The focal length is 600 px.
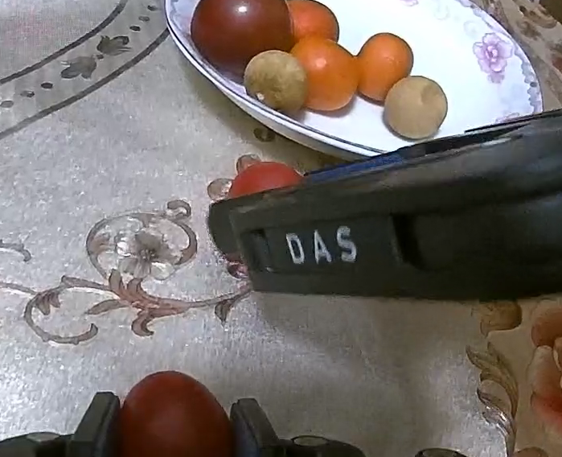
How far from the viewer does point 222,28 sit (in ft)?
0.746

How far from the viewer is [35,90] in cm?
23.6

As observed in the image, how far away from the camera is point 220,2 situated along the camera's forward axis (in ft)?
0.745

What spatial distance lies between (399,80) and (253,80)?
0.066 m

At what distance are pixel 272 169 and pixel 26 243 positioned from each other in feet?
0.287

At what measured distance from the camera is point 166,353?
0.576 ft

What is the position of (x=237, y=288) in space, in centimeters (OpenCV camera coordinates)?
(-1.4, 2.0, 19.8)

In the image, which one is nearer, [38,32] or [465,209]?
[465,209]

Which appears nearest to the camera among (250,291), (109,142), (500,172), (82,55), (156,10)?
(500,172)

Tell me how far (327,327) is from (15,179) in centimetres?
12.3

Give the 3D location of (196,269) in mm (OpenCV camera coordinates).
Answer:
(-28, 14, 198)

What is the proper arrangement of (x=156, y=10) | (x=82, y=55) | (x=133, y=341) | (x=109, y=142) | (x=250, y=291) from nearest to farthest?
(x=133, y=341)
(x=250, y=291)
(x=109, y=142)
(x=82, y=55)
(x=156, y=10)

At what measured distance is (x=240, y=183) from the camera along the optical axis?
0.200 m

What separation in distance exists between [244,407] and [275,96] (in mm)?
126

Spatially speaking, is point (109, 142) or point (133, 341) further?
point (109, 142)

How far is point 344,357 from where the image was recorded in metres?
0.190

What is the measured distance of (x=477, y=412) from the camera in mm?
188

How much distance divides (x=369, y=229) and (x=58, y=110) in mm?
172

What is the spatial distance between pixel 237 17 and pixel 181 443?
0.539 feet

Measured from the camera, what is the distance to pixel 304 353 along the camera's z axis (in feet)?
0.616

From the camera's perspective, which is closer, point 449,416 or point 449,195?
point 449,195

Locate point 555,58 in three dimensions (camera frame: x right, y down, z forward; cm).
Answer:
(19.0, -11.6, 36.6)

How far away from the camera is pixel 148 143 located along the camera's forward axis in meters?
0.231
